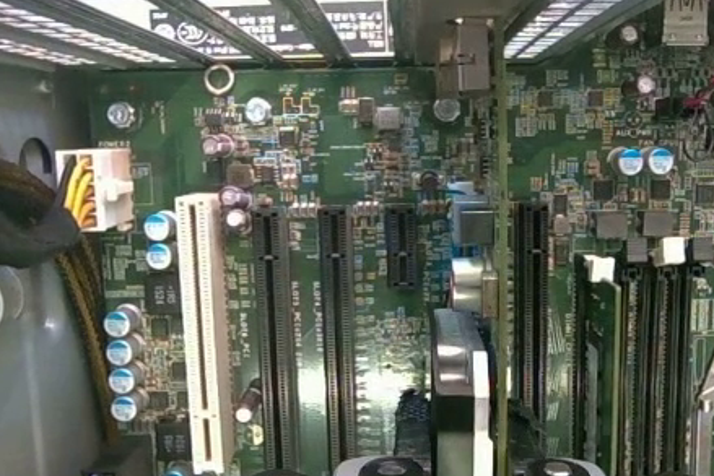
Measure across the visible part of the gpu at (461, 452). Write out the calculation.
Real size ~ 1.2 cm
Endpoints: (432, 453), (493, 452)
Apparent size = sqrt((493 - 432)**2 + (453 - 452)**2) = 61 px
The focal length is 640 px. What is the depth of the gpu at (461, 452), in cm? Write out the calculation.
Distance from the camera = focal length * real size / apparent size = 640 * 1.2 / 61 = 12.6 cm
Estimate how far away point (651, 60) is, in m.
0.20
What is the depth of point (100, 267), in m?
0.20
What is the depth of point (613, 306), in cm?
18.2
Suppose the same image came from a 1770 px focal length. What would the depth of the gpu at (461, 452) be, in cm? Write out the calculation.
Distance from the camera = focal length * real size / apparent size = 1770 * 1.2 / 61 = 34.8 cm
